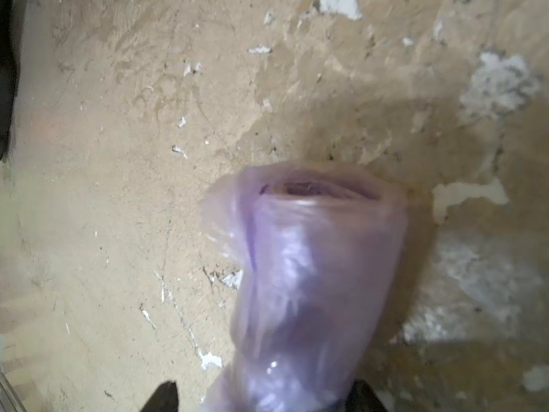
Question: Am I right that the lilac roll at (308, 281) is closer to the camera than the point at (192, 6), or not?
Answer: yes

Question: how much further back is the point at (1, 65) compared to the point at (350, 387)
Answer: The point at (1, 65) sits 193 millimetres further back.

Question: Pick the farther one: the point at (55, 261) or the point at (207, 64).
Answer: The point at (55, 261) is further.

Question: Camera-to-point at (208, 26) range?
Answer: About 133 millimetres.

